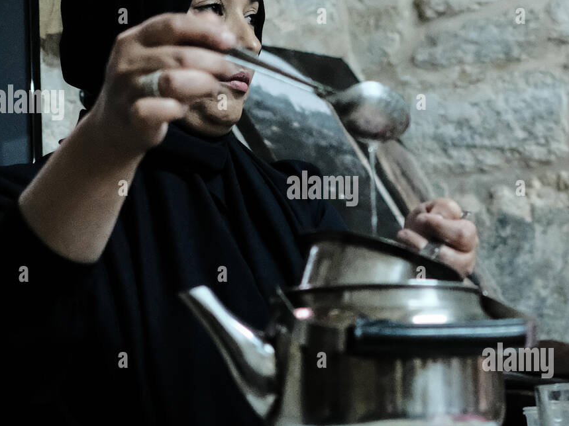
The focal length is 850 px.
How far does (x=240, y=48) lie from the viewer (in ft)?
2.54

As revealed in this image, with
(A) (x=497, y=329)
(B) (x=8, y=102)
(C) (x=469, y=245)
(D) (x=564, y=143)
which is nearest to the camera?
(A) (x=497, y=329)

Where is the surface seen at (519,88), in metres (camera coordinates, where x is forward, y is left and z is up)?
(1.53, -0.43, 0.23)

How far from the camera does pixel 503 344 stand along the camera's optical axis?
1.81ft

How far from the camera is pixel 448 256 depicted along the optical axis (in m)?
0.87

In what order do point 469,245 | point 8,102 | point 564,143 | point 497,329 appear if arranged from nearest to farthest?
point 497,329 → point 469,245 → point 8,102 → point 564,143

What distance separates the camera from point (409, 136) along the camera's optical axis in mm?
1596

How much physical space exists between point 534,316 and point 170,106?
3.33ft

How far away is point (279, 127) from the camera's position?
150 centimetres

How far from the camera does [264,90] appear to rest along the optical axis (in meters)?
1.49

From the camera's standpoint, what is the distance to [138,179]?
1.04 m

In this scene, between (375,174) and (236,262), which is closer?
(236,262)

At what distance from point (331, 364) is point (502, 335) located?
11 cm

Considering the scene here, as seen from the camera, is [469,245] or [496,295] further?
[496,295]

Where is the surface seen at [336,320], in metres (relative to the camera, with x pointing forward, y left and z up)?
(0.55, -0.03, -0.07)

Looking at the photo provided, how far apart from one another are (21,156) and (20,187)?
285 mm

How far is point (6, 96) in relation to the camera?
1.13m

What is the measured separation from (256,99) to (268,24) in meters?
0.18

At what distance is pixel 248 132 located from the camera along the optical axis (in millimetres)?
1503

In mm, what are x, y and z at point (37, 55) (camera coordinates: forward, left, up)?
(1174, 335, 214)

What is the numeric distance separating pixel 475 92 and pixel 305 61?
0.32 m

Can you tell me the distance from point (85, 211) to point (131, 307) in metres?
0.28

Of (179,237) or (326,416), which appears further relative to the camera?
(179,237)
